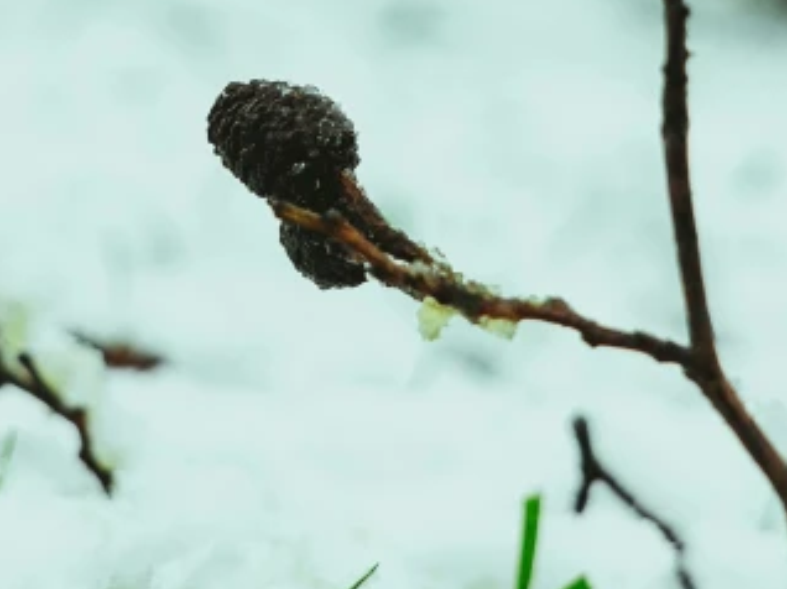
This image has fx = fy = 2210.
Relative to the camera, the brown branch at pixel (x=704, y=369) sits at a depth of 24.2 centimetres.
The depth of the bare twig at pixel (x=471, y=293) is 24.1 centimetres.
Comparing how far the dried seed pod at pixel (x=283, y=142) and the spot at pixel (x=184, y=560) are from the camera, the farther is the spot at pixel (x=184, y=560).
